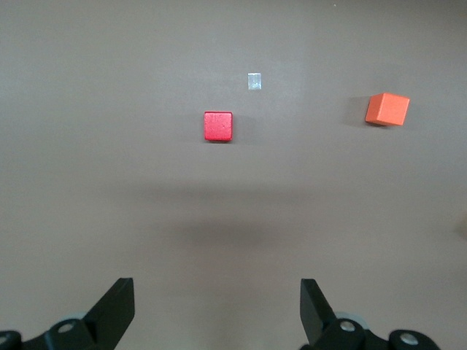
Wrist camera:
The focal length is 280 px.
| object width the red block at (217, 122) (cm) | 4.7 |
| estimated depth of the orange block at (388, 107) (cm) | 48.7 |
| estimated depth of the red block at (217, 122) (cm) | 48.9 |
